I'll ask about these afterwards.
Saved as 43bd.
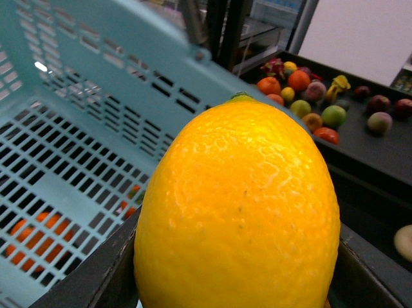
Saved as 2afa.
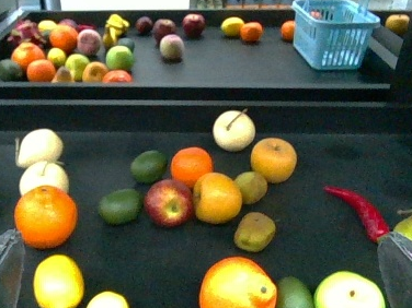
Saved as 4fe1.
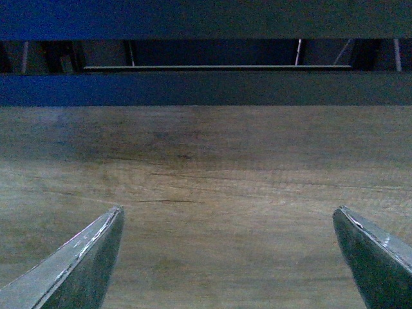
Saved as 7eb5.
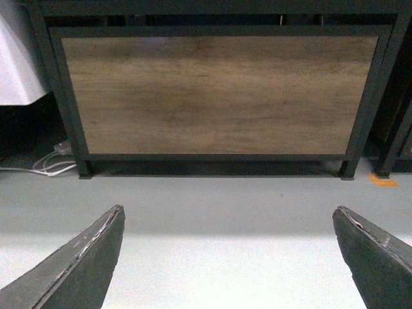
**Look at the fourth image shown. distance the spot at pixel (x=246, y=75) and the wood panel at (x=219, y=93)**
The distance is about 98 millimeters.

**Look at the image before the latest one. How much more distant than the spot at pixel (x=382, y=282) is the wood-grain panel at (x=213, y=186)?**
It's 190 millimeters deeper.

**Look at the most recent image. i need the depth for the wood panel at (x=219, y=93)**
It's about 799 millimeters away.

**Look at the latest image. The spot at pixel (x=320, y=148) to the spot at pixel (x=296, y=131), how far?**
They're about 119 millimeters apart.

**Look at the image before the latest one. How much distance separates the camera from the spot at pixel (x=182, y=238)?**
303 millimeters from the camera.

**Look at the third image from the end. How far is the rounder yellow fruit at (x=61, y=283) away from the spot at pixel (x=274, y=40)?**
I'd say 1246 millimeters.

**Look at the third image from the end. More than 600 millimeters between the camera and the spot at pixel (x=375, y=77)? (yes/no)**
Yes

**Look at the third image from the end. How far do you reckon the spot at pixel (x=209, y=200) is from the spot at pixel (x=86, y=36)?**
924 millimeters or so.

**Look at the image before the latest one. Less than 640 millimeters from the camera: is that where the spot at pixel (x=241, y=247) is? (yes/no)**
Yes

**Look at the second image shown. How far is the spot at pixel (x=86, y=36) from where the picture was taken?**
Depth: 1402 millimeters.

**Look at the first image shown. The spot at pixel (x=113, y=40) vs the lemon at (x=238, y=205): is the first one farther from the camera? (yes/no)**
Yes

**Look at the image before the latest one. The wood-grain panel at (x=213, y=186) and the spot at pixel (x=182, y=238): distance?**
roughly 83 millimeters

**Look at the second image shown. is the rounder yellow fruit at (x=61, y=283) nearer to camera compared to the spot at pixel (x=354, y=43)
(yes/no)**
Yes

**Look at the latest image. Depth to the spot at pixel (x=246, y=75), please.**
Looks like 769 millimeters.

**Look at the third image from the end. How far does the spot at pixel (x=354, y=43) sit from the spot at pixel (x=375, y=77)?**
About 121 millimeters apart.

